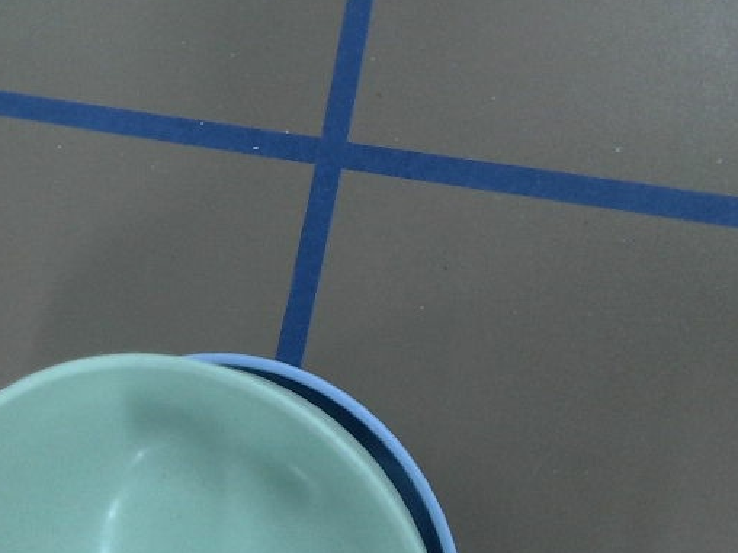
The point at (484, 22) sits 24.0 cm from the camera.
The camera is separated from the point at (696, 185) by 22.1 cm.
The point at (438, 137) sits 23.9 cm from the camera.
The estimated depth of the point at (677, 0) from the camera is 22.8 cm.
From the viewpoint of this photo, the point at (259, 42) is 25.4 cm away.
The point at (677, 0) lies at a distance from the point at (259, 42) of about 15.0 cm.
